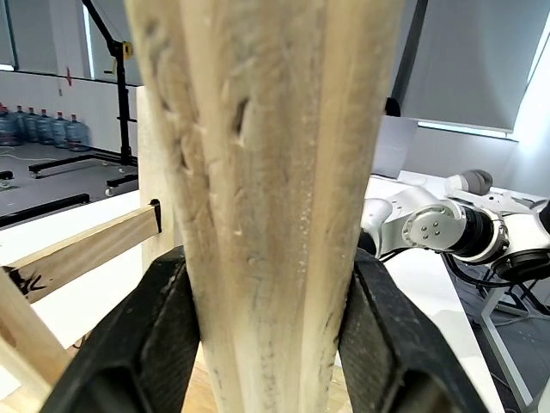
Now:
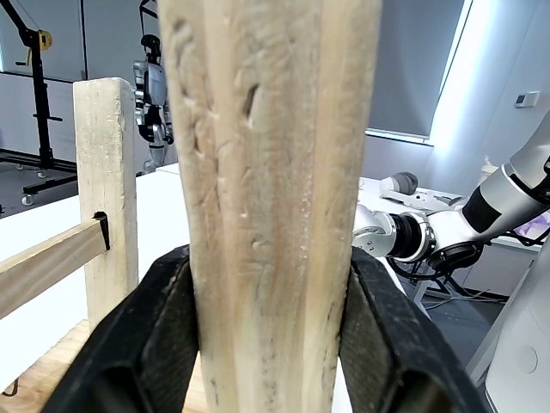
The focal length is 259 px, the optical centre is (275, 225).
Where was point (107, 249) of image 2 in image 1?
[159, 231]
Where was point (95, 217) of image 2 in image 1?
[151, 203]
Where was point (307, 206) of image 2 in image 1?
moved
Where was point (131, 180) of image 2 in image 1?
hidden
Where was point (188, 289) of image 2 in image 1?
on the gripper
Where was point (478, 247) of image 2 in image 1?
out of view
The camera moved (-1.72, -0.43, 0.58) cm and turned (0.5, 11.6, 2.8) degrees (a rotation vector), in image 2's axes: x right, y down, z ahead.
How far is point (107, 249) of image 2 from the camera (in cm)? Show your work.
Match in image 1: (159, 231)
Lens distortion: small
With the camera's turn undone = (159, 231) rotated by (-0.5, -11.6, -2.8) degrees = (89, 242)
Disparity in x = 89 − 107 = -18 px
Pixels from centre = 89 − 275 = -186 px
Depth = (focal length × move right − pixels from centre × move ahead) ÷ disparity = (259 × (-1.72) − (-186) × 0.58) ÷ (-18) = (-445.48 − (-107.88)) ÷ (-18) = -337.6 ÷ (-18) = 18.8 cm
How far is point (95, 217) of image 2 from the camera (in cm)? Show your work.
Match in image 1: (151, 203)
Lens distortion: small
With the camera's turn undone = (151, 203) rotated by (-0.5, -11.6, -2.8) degrees = (78, 211)
Disparity in x = 78 − 95 = -17 px
Pixels from centre = 78 − 275 = -197 px
Depth = (focal length × move right − pixels from centre × move ahead) ÷ disparity = (259 × (-1.72) − (-197) × 0.58) ÷ (-17) = (-445.48 − (-114.26)) ÷ (-17) = -331.22 ÷ (-17) = 19.5 cm
